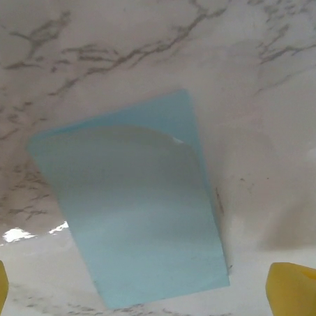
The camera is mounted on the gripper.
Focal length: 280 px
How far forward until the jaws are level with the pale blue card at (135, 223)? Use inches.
0.5
